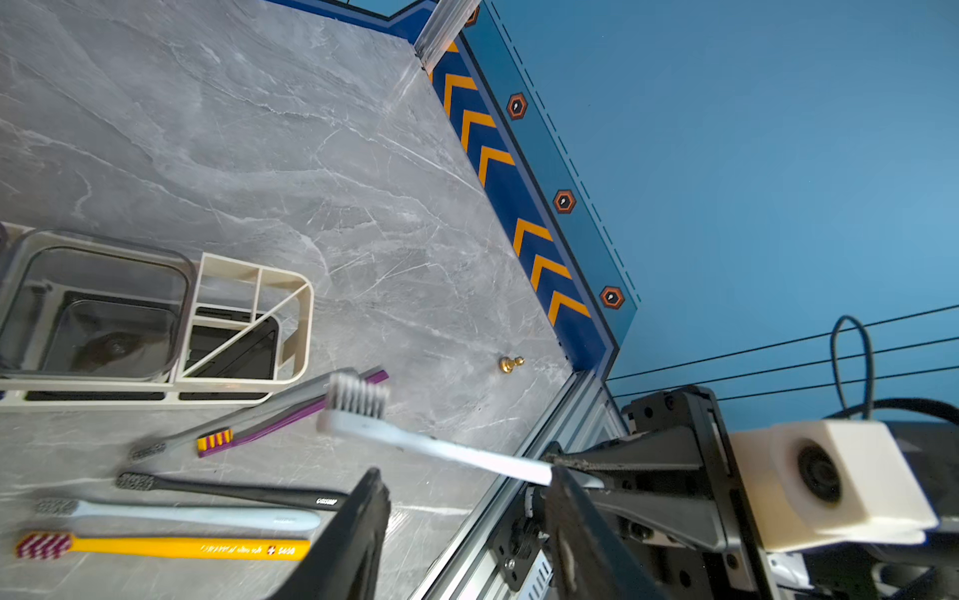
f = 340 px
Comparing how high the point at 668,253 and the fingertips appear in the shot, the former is higher.
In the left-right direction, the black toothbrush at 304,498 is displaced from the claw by 15.1 cm to the left.
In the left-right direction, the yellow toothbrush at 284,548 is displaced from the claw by 15.7 cm to the left.
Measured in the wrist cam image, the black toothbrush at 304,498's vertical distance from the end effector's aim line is 20.8 cm down.
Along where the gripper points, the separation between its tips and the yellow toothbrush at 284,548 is 10.2 cm.
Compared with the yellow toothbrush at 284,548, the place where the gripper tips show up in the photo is higher.
